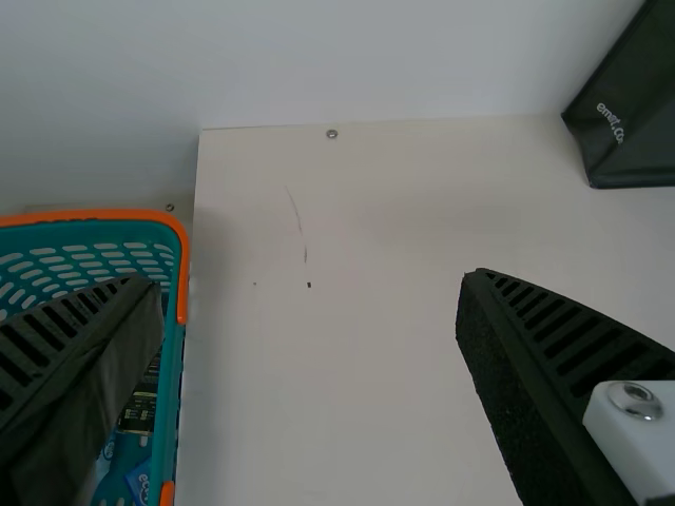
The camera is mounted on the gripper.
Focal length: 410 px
The vector from the basket seen at <170, 369> to the spot at pixel <338, 118> has a length of 359 mm.
Measured point to point, the spot at pixel <526, 89> and the spot at pixel <535, 276> are 244 mm apart.
Of the two, the spot at pixel <338, 118> and the basket seen at <170, 369>, the farther is the spot at pixel <338, 118>.
Seen from the camera, the spot at pixel <526, 89> lies at a depth of 519 mm.
Depth comparison of the spot at pixel <240, 350> and the spot at pixel <434, 216>: the farther is the spot at pixel <434, 216>.
The spot at pixel <616, 245> lies at roughly 472 mm from the camera.
The Euclidean distance from the spot at pixel <240, 350> to the spot at pixel <102, 260> measures 214 mm.
The distance from the camera to the spot at pixel <102, 260> is 482 mm.
